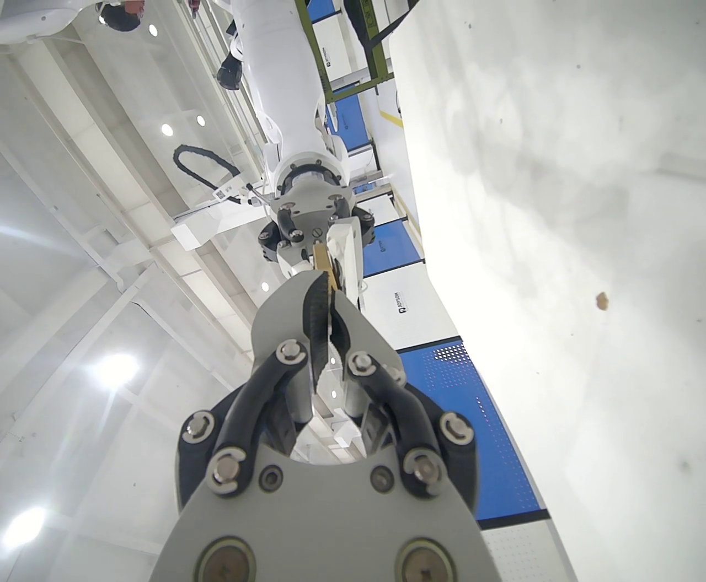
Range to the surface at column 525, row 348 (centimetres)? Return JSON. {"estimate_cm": 30.2}
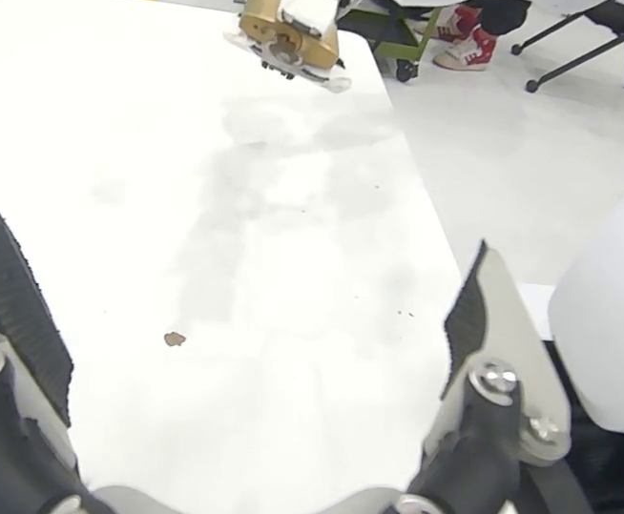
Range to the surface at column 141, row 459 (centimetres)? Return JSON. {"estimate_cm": 25.4}
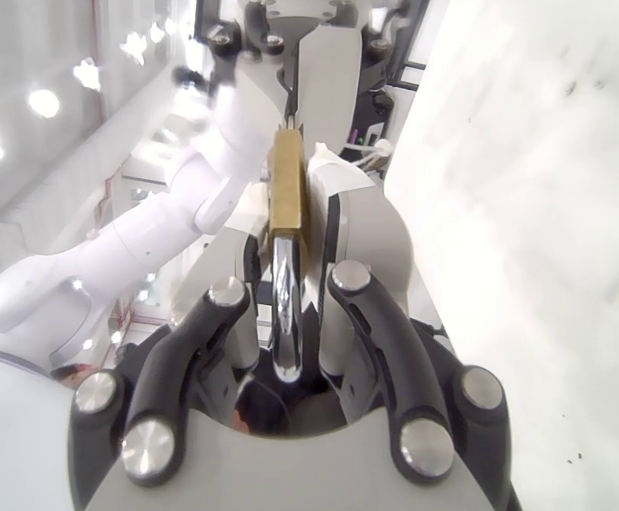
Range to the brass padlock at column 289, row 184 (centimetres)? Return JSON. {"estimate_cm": 11.0}
